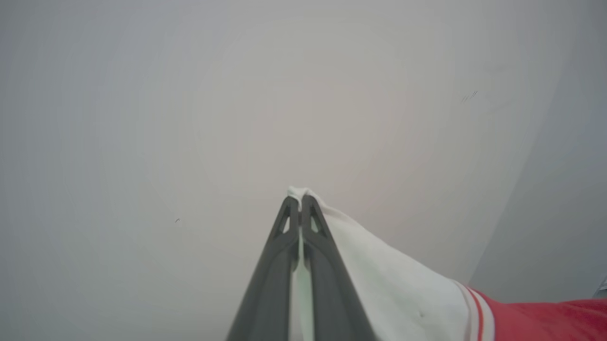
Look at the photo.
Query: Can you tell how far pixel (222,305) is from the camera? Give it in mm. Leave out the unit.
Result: 498
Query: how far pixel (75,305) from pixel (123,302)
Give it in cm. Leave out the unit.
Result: 10.0
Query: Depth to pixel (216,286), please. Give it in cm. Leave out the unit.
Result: 48.0
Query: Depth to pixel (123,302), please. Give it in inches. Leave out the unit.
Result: 17.9
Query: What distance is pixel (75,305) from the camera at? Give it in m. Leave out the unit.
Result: 0.437
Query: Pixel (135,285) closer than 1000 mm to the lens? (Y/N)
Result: Y
